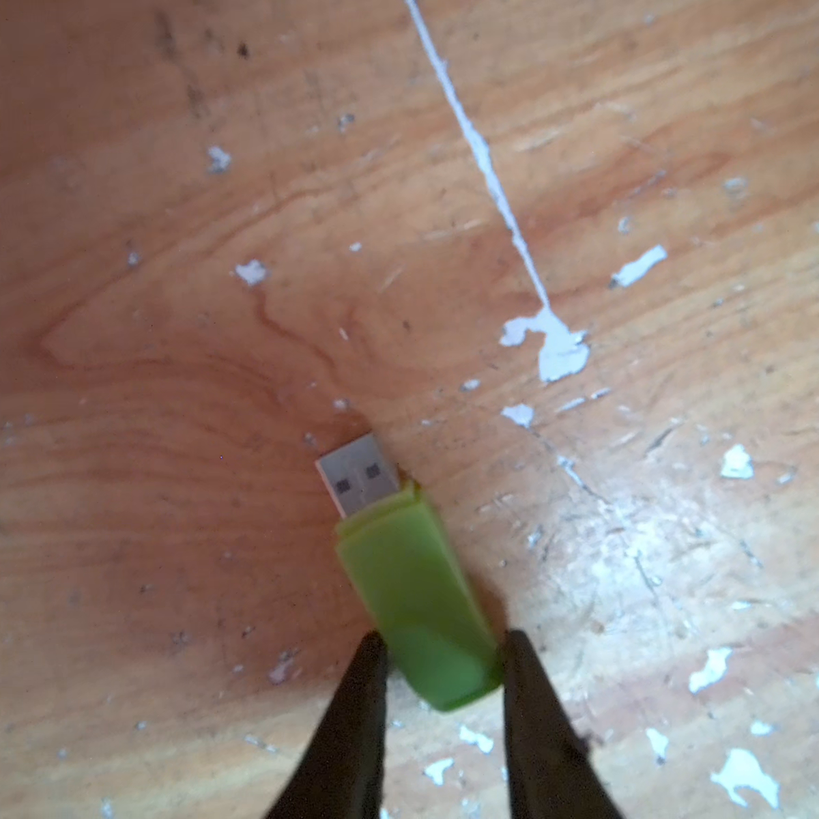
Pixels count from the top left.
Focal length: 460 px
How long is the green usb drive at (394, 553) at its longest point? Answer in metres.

0.051 metres

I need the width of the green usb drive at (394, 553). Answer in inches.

0.7 inches

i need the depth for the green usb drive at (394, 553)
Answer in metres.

0.083 metres

